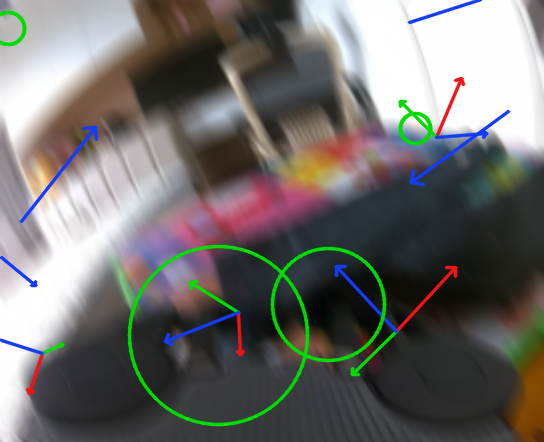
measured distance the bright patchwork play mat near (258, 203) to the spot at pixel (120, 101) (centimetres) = 187.4
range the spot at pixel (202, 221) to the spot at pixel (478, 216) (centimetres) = 37.1
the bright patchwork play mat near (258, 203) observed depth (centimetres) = 39.5
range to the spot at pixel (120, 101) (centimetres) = 154.6
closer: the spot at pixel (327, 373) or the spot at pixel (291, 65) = spot at pixel (327, 373)
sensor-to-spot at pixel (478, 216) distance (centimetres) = 17.3
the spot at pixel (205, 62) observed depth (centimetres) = 139.4
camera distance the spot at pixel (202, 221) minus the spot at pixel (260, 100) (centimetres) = -57.9
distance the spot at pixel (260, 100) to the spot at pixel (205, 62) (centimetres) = 79.1
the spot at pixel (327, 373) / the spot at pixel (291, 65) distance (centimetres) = 105.7
